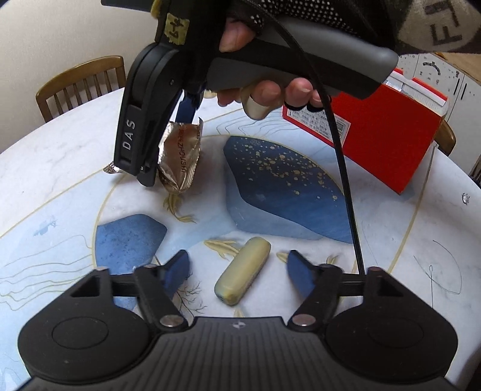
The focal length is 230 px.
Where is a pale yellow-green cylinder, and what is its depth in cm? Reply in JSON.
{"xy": [246, 265], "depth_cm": 14.2}
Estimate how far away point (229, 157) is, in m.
0.255
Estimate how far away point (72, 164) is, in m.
0.248
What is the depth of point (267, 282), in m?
0.156
